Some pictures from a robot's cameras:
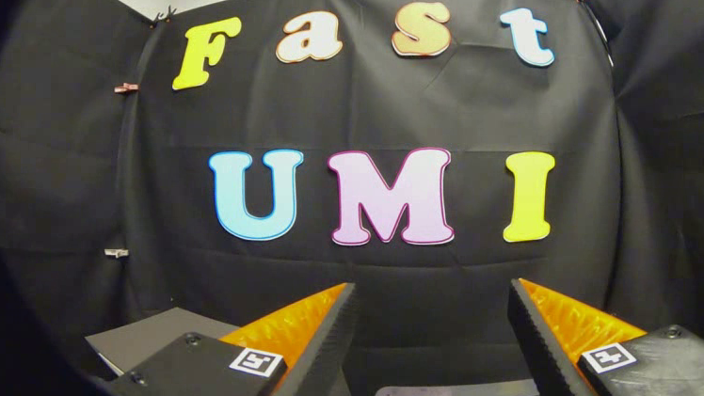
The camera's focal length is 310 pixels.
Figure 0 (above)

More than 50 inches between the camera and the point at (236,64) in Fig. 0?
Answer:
No
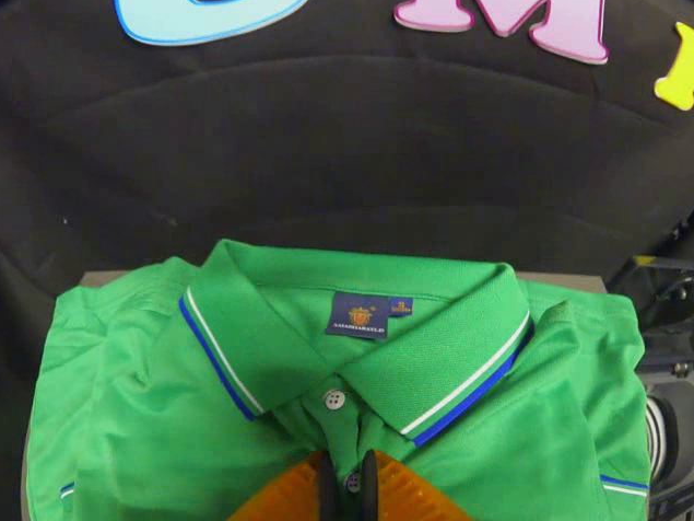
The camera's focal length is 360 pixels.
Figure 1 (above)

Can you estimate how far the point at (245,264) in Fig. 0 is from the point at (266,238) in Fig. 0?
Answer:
Approximately 5.5 inches
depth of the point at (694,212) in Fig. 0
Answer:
Approximately 15.7 inches
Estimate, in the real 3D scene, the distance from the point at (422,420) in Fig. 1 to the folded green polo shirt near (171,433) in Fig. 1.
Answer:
Approximately 4.6 inches
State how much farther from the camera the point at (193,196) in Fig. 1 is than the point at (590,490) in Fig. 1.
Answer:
Approximately 21.2 inches
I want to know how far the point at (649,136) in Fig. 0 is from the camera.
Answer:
Approximately 21.4 inches
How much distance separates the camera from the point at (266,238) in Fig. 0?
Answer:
Approximately 36.6 inches
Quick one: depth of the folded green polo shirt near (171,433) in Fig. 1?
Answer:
Approximately 5.3 inches
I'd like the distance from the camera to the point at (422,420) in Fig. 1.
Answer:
Approximately 5.1 inches
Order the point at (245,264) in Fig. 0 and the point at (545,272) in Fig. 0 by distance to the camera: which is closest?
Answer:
The point at (545,272) in Fig. 0
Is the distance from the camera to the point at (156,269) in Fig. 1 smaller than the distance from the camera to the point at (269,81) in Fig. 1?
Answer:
Yes
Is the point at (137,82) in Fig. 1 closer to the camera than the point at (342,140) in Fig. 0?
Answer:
Yes
